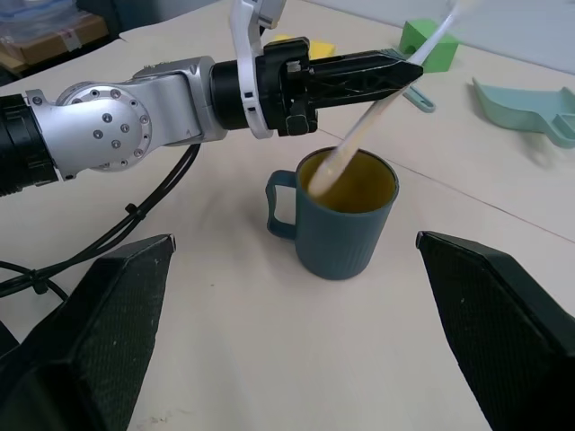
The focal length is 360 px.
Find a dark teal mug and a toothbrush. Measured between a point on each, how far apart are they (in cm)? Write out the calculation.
Dark teal mug: at (336, 231), depth ≈ 26.2 cm
Toothbrush: at (332, 168), depth ≈ 26.3 cm
Gap in the image plane ≈ 4.7 cm
Depth gap = 26.3 - 26.2 = 0.1 cm
Total distance = sqrt(gap in the image plane^2 + depth gap^2) = sqrt(4.7^2 + 0.1^2) = 4.7 cm
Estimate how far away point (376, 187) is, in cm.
28.5
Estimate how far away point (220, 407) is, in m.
0.25
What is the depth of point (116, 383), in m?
0.07
